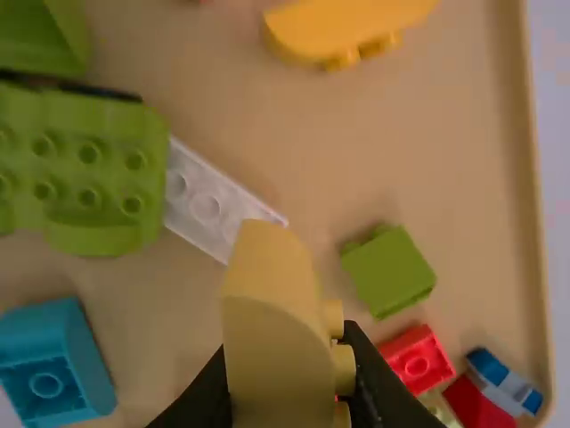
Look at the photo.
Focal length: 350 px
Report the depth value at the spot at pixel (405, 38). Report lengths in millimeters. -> 145 mm
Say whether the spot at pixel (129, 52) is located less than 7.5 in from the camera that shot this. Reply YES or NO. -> YES
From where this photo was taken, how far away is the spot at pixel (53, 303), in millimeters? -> 159 mm
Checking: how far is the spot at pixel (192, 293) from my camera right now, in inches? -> 6.8 in
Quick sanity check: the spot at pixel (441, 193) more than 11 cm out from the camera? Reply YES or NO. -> YES
